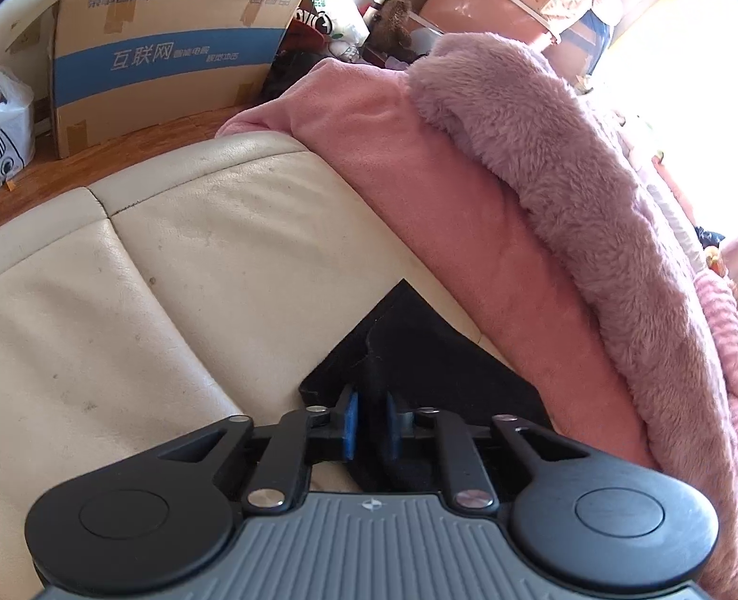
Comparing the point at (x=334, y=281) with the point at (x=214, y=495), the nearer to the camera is the point at (x=214, y=495).
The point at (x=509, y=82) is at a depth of 23.1cm.
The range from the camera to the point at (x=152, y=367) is 12.7cm.
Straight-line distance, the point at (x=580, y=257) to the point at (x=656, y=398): 16.3cm.
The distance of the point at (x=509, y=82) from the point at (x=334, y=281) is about 21.4cm.
